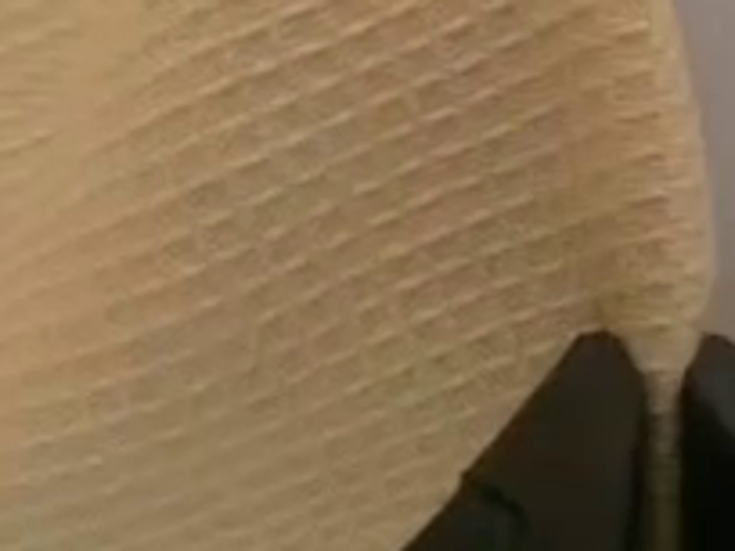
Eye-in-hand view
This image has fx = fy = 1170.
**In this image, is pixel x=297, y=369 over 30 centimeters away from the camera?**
No.

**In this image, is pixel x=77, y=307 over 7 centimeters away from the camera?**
Yes.

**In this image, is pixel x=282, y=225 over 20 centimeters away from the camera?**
No.

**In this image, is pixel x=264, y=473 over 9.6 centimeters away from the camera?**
Yes.

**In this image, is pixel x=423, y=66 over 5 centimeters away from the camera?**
Yes.

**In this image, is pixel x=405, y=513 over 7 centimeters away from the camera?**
Yes.

